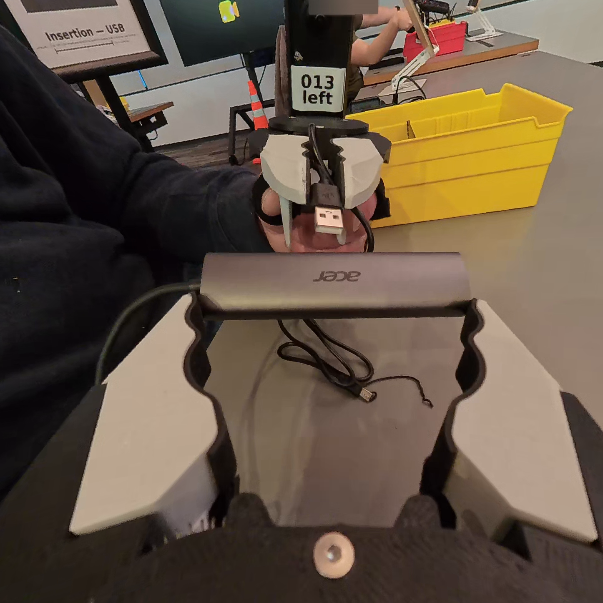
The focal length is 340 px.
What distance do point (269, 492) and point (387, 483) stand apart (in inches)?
2.82

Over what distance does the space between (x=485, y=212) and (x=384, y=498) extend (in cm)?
36.6

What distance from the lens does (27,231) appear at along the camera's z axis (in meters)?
0.285

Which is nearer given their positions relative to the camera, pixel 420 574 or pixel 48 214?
pixel 420 574

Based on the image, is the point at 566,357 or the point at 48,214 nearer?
the point at 566,357

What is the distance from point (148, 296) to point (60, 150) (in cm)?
29.3

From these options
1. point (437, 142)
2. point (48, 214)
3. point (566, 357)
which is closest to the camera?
point (566, 357)

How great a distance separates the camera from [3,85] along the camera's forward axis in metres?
0.329

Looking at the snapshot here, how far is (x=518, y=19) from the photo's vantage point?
376.8cm

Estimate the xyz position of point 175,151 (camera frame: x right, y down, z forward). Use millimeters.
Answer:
(-1689, -2034, 5013)

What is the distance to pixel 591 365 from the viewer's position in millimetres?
208

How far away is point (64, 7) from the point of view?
629mm

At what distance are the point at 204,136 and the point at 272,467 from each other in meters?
5.491

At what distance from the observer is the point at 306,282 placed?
0.456ft

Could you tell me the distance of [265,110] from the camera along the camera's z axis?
390.8 cm

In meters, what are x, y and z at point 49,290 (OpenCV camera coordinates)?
(-0.189, -0.005, 0.278)

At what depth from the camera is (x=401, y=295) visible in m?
0.134

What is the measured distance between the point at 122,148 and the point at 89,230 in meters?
0.123

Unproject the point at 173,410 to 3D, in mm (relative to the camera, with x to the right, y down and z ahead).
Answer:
(-29, 26, 79)

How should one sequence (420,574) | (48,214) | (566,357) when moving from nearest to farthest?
1. (420,574)
2. (566,357)
3. (48,214)

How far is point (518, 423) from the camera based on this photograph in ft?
0.227

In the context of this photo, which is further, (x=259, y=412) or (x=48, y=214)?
(x=48, y=214)

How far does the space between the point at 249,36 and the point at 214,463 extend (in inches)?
161.34
